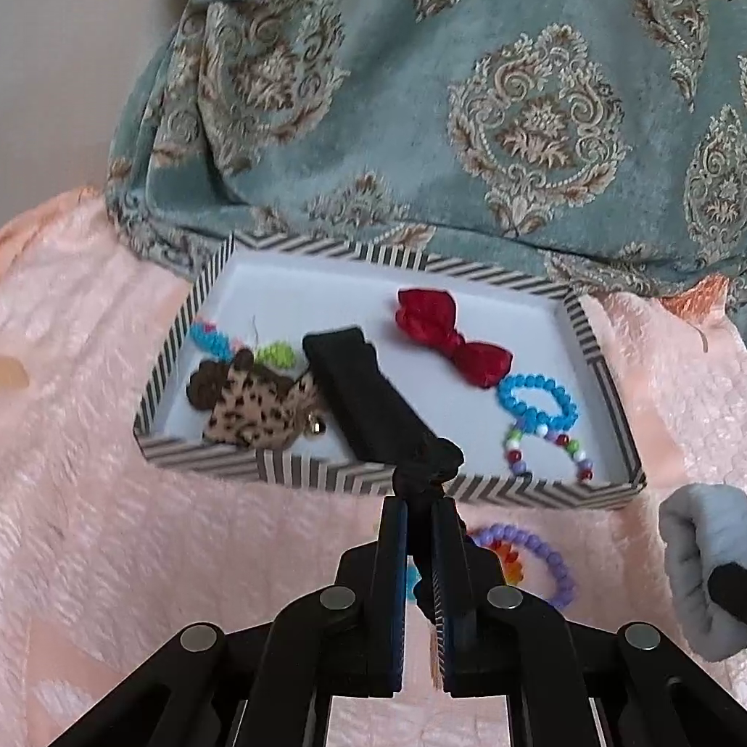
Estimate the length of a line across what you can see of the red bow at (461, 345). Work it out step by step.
Actual size ≈ 10.9 cm
Edges: (403, 289), (498, 382)
Size in the image = √((498 − 403)² + (382 − 289)²) = 133 px
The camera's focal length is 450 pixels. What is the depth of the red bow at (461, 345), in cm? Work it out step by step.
Depth = focal length × actual size ÷ size in the image = 450 × 10.9 ÷ 133 = 36.9 cm
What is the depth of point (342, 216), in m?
0.432
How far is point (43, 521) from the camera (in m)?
0.186
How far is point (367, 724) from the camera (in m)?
0.176
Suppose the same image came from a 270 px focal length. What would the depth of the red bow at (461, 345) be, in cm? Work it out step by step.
Depth = focal length × actual size ÷ size in the image = 270 × 10.9 ÷ 133 = 22.1 cm
